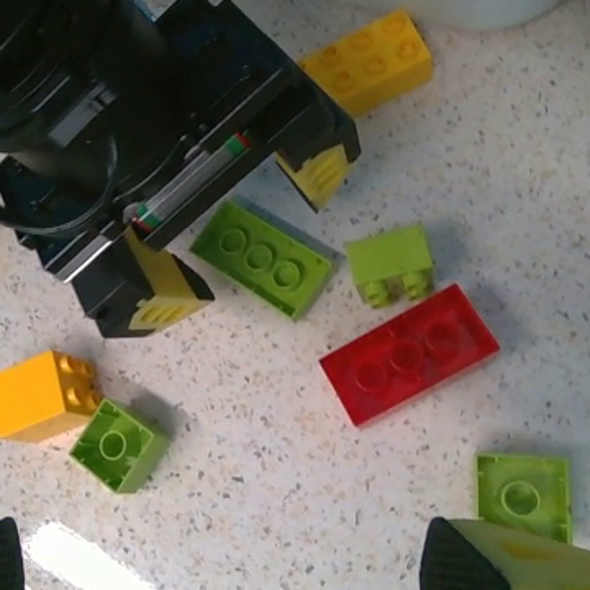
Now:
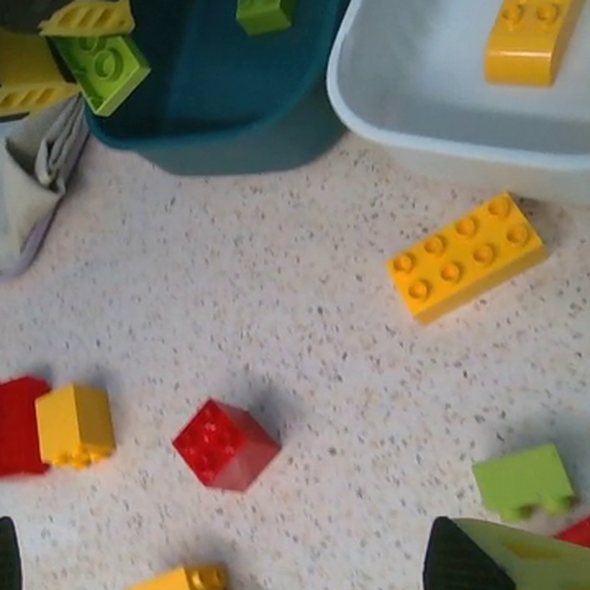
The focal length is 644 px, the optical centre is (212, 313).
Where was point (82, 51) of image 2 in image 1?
out of view
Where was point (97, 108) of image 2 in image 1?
out of view
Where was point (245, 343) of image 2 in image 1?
hidden
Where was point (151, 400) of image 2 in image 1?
hidden
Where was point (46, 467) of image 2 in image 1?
out of view
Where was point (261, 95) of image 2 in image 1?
out of view
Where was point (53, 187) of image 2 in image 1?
out of view
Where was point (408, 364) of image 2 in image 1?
hidden
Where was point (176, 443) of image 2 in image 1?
hidden
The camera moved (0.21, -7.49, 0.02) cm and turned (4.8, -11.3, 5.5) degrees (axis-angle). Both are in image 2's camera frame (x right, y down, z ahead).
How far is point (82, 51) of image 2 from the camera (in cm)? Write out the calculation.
Same point in image 1: out of view, so can't triangulate
Estimated depth: about 28.9 cm
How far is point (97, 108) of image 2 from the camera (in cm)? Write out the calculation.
Same point in image 1: out of view, so can't triangulate
Estimated depth: about 29.1 cm
